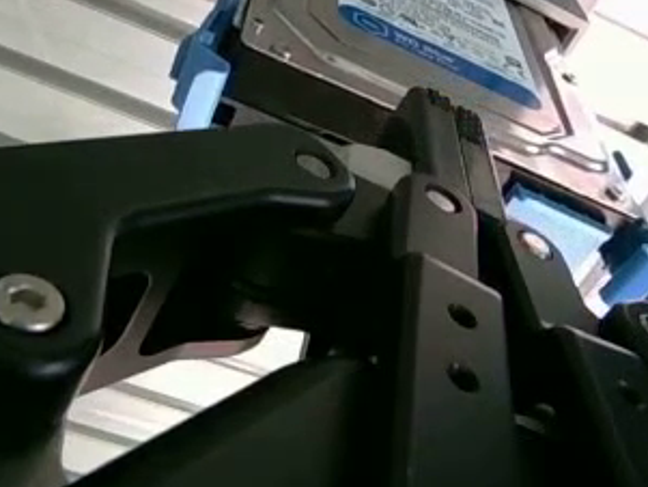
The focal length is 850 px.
Point (x=371, y=95) has a depth from the camera of 17.8 cm.
The actual distance between the disk seen at (x=405, y=7) and point (x=265, y=442) is close to 17.2 cm.
From the lens, point (x=265, y=442) is about 7.6 cm away.
Of point (x=517, y=160) and the disk seen at (x=405, y=7), the one farther from the camera is the disk seen at (x=405, y=7).
The 3D distance between point (x=603, y=184) and point (x=278, y=95) comes to 8.1 cm.
The distance separating point (x=379, y=39) and point (x=97, y=173) is roughly 12.2 cm.
From where the picture was taken, point (x=97, y=173) is about 9.3 cm away.
Point (x=278, y=95) has a depth from the camera of 17.7 cm.
